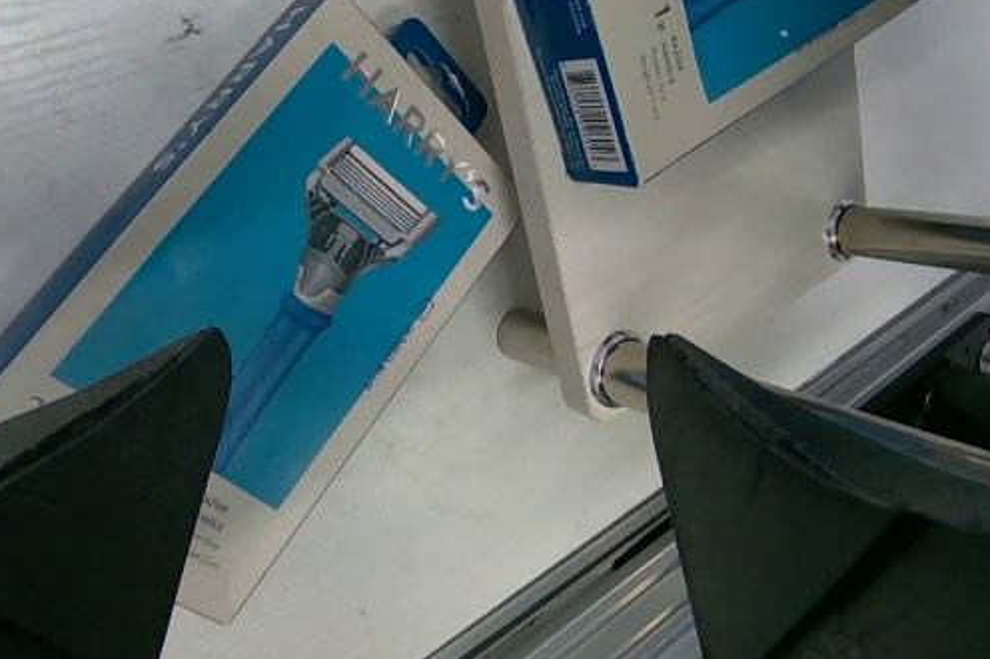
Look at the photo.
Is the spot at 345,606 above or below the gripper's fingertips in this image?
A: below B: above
A: below
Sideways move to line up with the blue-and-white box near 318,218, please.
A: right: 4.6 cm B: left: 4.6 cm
B: left: 4.6 cm
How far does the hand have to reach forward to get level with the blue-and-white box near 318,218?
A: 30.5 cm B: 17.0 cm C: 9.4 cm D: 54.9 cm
C: 9.4 cm
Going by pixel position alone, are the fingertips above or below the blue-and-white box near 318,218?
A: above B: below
B: below
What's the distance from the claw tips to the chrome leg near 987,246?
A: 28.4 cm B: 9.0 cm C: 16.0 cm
A: 28.4 cm
